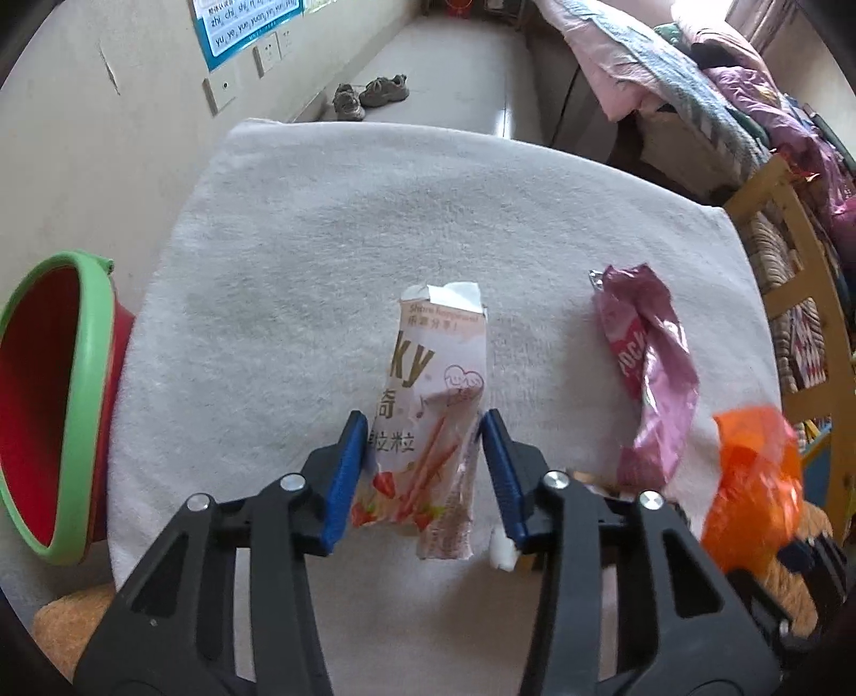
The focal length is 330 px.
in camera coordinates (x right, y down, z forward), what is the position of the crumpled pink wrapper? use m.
(0.111, 0.014, 0.139)

